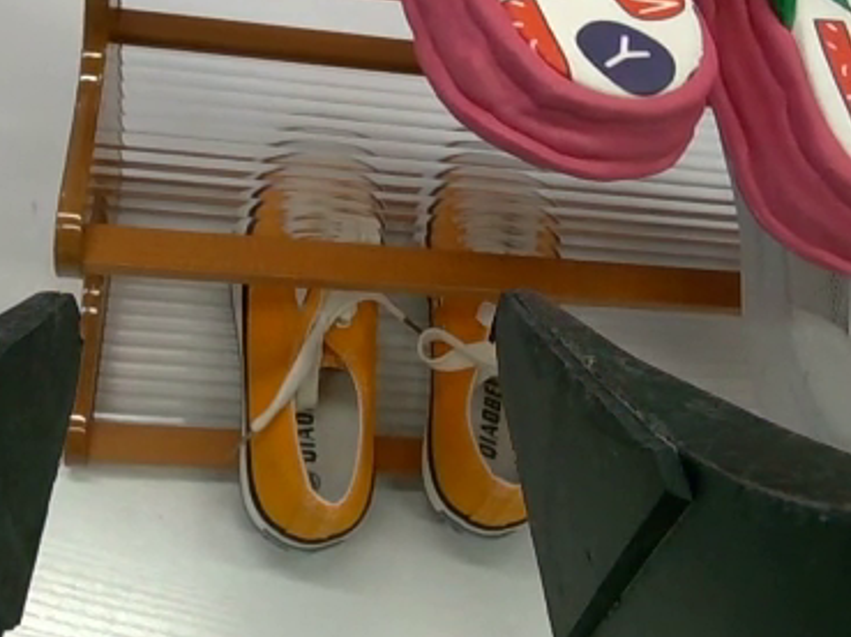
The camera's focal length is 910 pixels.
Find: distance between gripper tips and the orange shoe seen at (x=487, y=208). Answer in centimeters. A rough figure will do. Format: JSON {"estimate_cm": 40}
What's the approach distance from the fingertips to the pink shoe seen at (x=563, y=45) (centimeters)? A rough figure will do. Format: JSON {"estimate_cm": 10}
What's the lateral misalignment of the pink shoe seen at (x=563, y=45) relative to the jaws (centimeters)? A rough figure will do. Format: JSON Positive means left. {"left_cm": -7}
